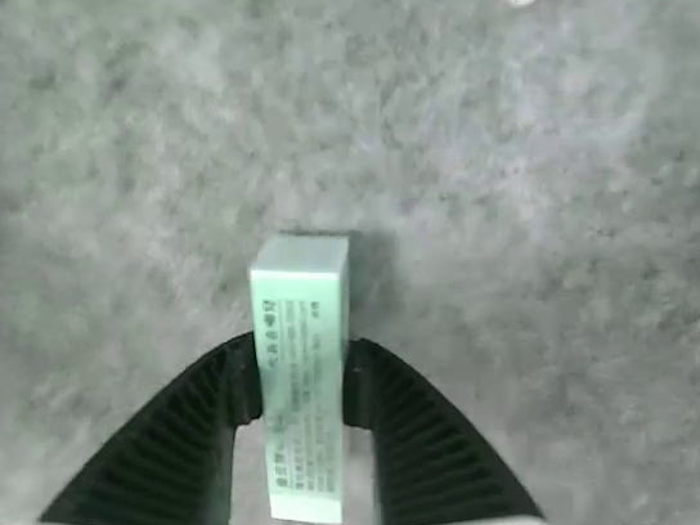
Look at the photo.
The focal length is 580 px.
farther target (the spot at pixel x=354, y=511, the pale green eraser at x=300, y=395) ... the spot at pixel x=354, y=511
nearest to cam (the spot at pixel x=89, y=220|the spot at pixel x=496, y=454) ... the spot at pixel x=496, y=454
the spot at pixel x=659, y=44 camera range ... 97 millimeters
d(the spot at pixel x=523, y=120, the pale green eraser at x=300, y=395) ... 65 millimeters
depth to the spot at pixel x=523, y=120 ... 103 millimeters
